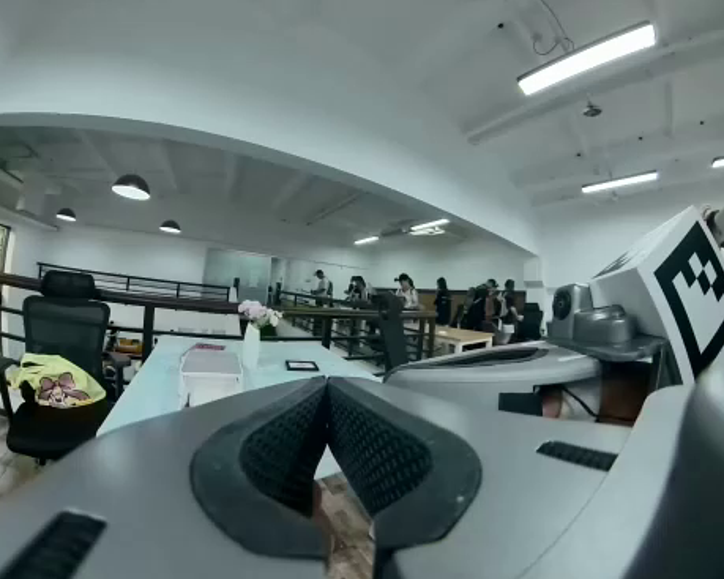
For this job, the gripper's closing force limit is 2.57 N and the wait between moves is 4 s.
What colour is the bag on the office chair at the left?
Mostly yellow
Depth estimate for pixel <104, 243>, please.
Roughly 3.68 m.
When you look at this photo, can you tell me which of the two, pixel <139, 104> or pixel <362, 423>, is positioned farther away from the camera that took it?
Pixel <139, 104>.
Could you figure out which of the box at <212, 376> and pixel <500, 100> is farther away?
Pixel <500, 100>.
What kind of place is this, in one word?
Office
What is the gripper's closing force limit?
2.57 N
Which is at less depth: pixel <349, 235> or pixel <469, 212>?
Pixel <469, 212>.
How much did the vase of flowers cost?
Can't tell from the photo
